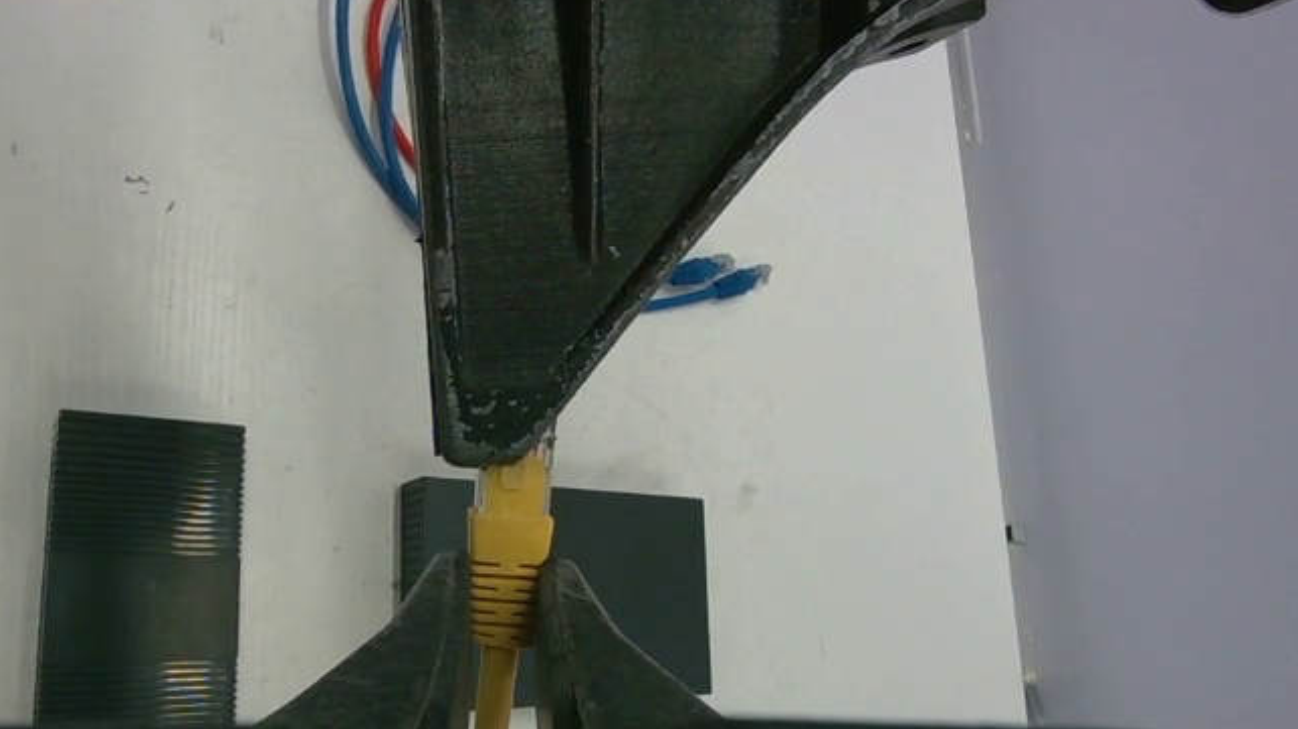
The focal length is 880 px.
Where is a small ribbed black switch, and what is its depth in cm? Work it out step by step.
Location: (144, 511)
Endpoints: (48, 567), (239, 574)
Size in the image = √((239 - 48)² + (574 - 567)²) = 191 px
Real size ≈ 6.4 cm
Depth = focal length · real size / size in the image = 880 · 6.4 / 191 = 29.5 cm
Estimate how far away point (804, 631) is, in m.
0.52
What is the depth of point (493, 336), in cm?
12.5
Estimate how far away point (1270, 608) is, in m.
0.53
